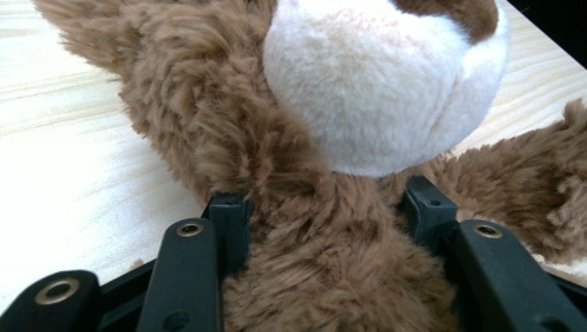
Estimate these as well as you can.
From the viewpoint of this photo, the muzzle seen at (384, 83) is 7 centimetres away.
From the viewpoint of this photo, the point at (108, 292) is 6 centimetres away.
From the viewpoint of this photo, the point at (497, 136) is 23 centimetres away.
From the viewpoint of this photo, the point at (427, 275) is 8 centimetres away.
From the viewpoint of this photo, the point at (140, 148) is 16 centimetres away.
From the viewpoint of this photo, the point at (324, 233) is 8 centimetres away.
